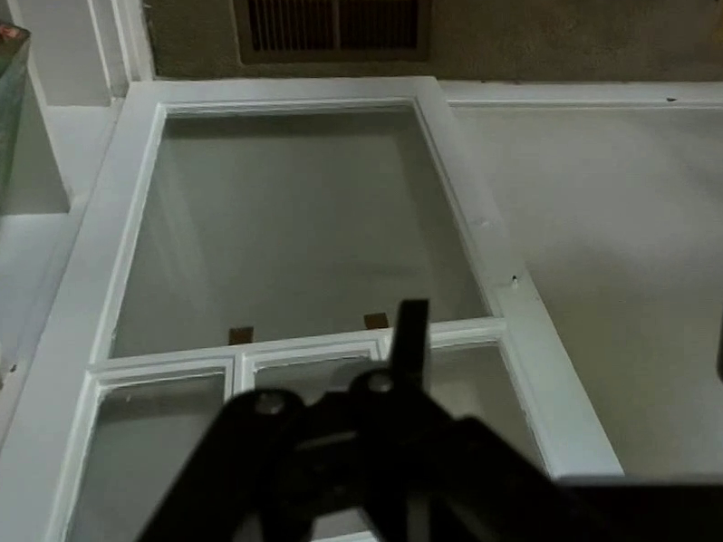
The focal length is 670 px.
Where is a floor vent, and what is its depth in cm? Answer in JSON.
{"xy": [301, 24], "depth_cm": 113.1}
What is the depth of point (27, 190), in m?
0.792
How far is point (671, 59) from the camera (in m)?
1.325
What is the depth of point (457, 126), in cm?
111.7
